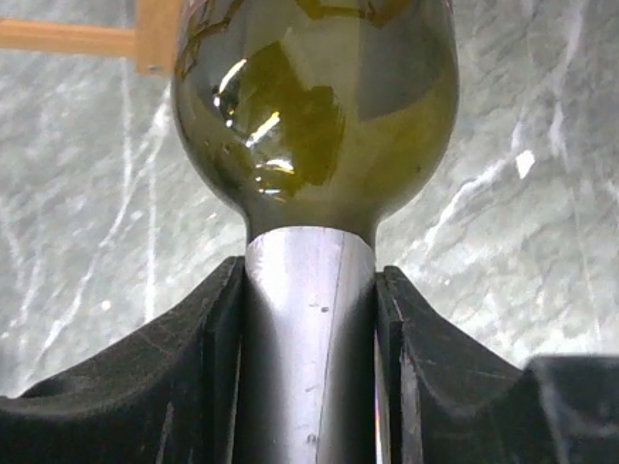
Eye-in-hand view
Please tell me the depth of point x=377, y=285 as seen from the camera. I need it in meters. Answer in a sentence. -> From where the picture was taken, point x=377, y=285 is about 0.129 meters away.
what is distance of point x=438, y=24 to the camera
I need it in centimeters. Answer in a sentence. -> The depth of point x=438, y=24 is 14.1 centimeters.
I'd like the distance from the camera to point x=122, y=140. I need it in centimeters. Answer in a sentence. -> Point x=122, y=140 appears at a camera distance of 36.5 centimeters.
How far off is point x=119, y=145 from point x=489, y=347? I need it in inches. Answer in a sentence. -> As the crow flies, point x=489, y=347 to point x=119, y=145 is 9.5 inches.
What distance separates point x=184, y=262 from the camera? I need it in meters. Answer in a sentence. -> The z-distance from the camera to point x=184, y=262 is 0.329 meters.
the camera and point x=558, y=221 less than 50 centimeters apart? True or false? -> true
